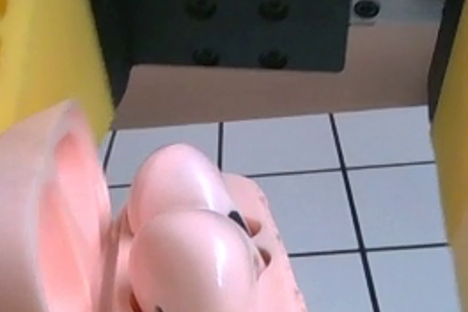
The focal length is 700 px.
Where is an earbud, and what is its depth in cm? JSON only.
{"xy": [194, 273], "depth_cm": 6.4}
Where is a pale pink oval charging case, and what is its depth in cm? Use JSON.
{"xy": [23, 249], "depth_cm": 6.3}
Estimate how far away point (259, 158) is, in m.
0.59
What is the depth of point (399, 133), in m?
0.60
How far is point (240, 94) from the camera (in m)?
0.70
